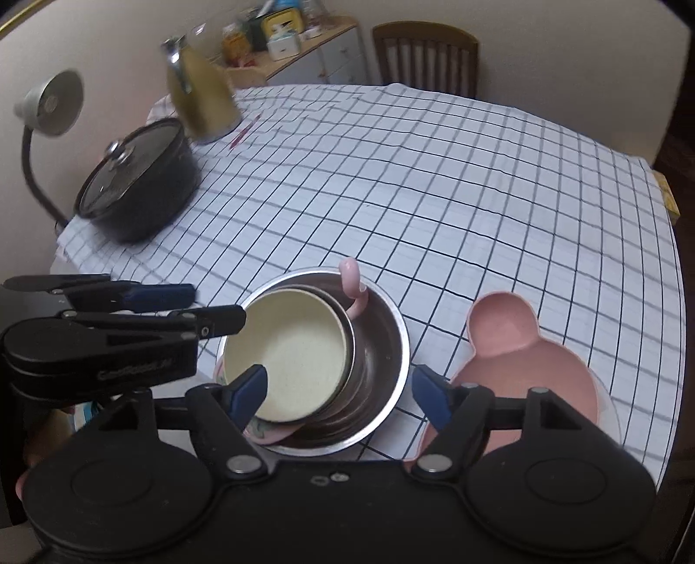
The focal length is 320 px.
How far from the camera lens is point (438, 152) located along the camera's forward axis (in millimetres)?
471

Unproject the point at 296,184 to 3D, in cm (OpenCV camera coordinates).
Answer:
(-7.2, -17.8, 49.4)

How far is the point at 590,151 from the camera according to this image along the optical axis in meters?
0.42

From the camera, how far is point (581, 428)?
6.1 cm

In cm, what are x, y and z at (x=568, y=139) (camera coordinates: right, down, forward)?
(42.1, -29.2, 44.2)

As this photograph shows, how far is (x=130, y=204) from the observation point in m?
0.43

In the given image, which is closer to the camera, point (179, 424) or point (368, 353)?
point (179, 424)

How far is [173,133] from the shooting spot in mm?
462

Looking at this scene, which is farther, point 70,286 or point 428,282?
point 428,282

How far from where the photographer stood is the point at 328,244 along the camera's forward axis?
0.42m

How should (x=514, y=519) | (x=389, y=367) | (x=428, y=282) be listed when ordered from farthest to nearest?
1. (x=428, y=282)
2. (x=389, y=367)
3. (x=514, y=519)

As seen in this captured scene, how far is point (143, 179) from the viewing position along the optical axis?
41.8cm

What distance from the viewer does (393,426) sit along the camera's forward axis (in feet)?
0.95

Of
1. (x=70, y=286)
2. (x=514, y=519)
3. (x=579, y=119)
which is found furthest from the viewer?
(x=579, y=119)

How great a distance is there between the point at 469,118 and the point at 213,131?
21.46 inches

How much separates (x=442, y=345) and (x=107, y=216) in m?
0.53

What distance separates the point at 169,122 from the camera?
508 millimetres

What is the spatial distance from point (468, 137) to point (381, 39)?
34.36 inches

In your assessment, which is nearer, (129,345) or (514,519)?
(514,519)

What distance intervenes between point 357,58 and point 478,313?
4.123 ft

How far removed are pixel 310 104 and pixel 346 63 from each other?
2.029 feet

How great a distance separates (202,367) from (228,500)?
0.35m

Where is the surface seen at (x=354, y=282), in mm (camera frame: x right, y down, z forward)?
(11, -12, 274)
